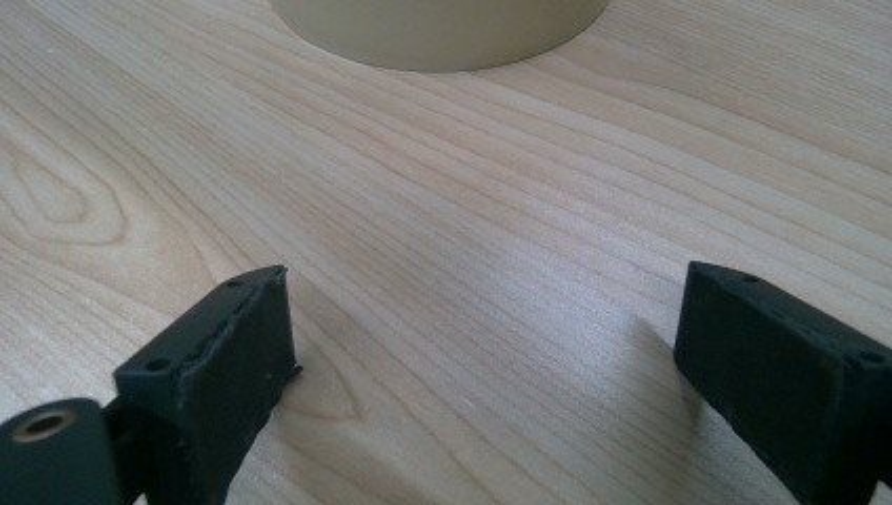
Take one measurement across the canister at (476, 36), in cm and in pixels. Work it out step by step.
True size ≈ 8.9 cm
Opposite edges: (301, 36), (575, 36)
Size in the image = 575 − 301 = 274 px
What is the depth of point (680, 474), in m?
0.090
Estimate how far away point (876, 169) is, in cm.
12.6
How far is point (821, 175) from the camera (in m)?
0.125
